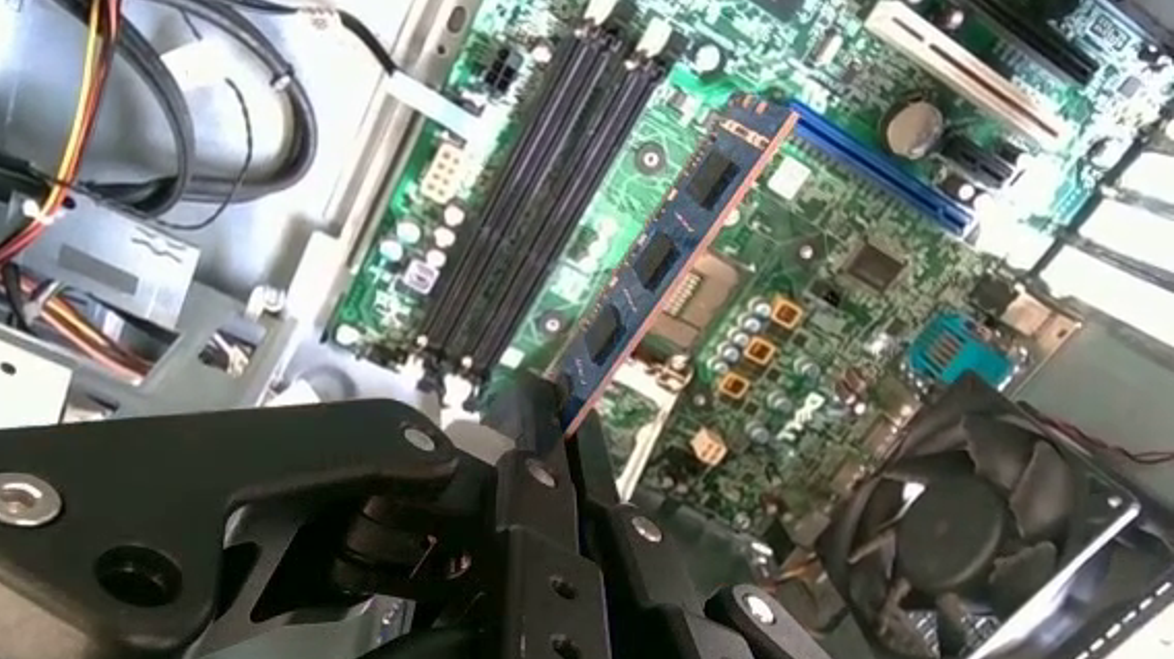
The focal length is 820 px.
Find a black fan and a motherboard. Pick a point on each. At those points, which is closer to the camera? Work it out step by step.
Black fan: at (989, 513), depth ~ 26.8 cm
Motherboard: at (964, 93), depth ~ 29.5 cm
Compare the depths: 26.8 < 29.5
Closer to the camera: black fan
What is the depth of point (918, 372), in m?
0.345
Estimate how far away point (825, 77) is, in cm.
29.6
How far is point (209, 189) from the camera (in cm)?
30.7
